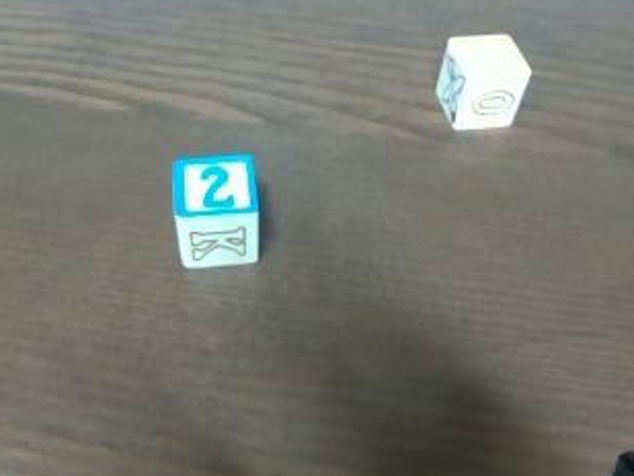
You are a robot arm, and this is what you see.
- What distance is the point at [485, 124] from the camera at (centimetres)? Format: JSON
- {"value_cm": 31.4}
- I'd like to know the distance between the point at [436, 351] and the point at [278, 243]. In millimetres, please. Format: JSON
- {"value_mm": 74}
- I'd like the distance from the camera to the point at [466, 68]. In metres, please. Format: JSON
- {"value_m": 0.295}
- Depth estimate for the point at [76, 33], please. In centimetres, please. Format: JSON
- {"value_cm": 34.3}
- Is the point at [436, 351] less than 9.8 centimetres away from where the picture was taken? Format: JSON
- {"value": false}
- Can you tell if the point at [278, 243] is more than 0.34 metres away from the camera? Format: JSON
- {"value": false}
